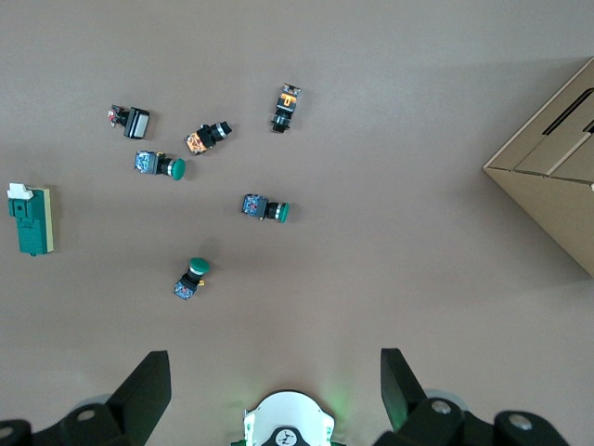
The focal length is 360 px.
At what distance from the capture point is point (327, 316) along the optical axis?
2.321 feet

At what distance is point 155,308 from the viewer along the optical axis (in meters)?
0.715

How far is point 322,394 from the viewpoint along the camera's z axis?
2.456 ft

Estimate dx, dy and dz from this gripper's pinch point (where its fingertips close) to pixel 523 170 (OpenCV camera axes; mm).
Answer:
(337, -138, 352)

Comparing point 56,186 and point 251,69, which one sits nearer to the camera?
point 251,69

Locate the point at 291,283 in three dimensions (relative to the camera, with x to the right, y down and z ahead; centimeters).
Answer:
(-1.4, 11.4, 69.3)

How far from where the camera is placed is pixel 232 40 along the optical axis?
59.4 centimetres

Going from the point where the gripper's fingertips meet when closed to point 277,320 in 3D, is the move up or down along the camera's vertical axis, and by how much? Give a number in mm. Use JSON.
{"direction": "down", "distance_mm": 130}

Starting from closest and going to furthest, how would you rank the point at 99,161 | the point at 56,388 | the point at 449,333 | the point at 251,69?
the point at 251,69 < the point at 99,161 < the point at 449,333 < the point at 56,388

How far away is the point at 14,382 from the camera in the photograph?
76.4cm

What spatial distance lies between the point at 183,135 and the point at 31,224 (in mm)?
321

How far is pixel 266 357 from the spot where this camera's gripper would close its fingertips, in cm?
60.9

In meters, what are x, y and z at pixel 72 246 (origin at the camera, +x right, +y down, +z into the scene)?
(-0.437, 0.043, 0.688)

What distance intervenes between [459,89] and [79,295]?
810 millimetres

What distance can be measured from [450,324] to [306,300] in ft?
0.945

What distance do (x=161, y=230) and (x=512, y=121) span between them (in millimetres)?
659

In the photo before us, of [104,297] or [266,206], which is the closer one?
[266,206]

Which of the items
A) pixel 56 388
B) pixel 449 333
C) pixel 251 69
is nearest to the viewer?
pixel 251 69

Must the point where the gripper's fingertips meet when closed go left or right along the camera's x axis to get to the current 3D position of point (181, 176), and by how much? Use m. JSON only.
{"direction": "left", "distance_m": 0.196}

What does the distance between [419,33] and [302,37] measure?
0.192 metres

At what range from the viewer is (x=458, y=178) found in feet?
2.093

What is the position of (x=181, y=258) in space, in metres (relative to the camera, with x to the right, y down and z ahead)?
(-0.226, 0.066, 0.688)

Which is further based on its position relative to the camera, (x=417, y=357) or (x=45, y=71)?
(x=417, y=357)

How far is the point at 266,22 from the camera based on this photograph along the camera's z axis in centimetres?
58.6

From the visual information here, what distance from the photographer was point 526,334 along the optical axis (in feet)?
2.314

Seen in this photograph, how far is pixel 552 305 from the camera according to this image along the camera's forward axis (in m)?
0.690

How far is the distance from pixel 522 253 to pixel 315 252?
15.33 inches
